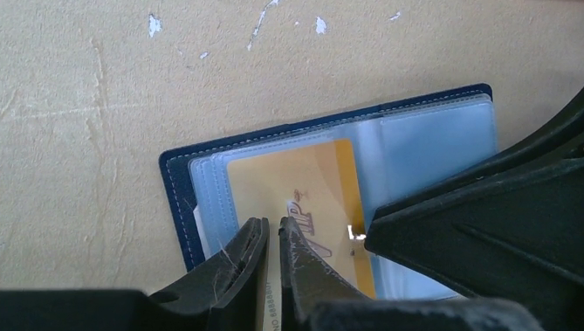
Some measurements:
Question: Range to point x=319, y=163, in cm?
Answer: 16.5 centimeters

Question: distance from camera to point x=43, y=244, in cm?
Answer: 15.5 centimeters

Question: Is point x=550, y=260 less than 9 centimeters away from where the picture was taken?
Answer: no

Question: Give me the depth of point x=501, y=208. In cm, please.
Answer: 13.3 centimeters

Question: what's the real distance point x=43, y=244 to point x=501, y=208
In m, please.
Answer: 0.181 meters

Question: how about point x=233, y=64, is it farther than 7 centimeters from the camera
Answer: yes

